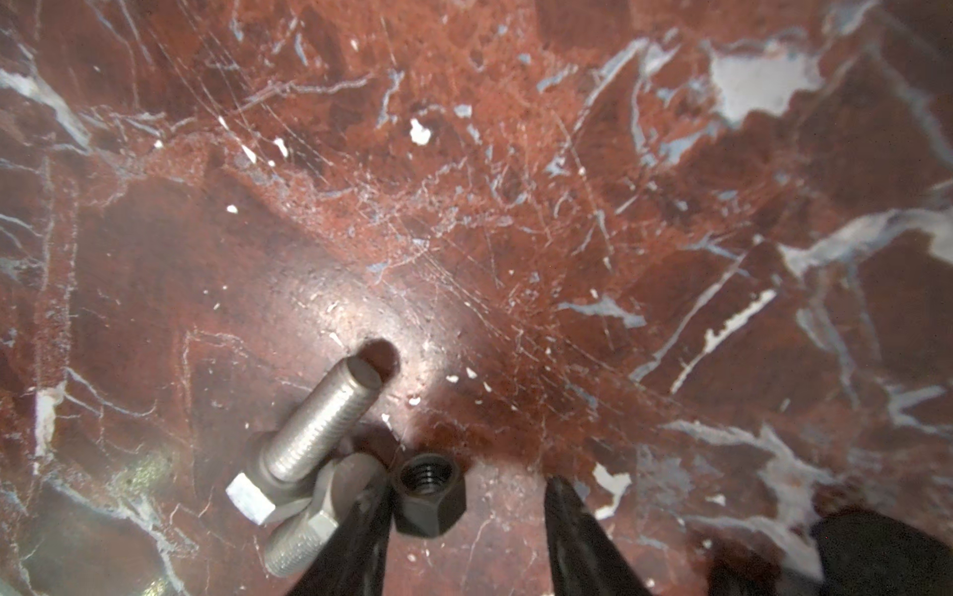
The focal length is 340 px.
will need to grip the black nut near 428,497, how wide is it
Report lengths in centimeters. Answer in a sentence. The black nut near 428,497 is roughly 1.8 centimeters across.
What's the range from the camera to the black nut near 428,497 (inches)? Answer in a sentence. Measured from the camera, the black nut near 428,497 is 3.4 inches away.
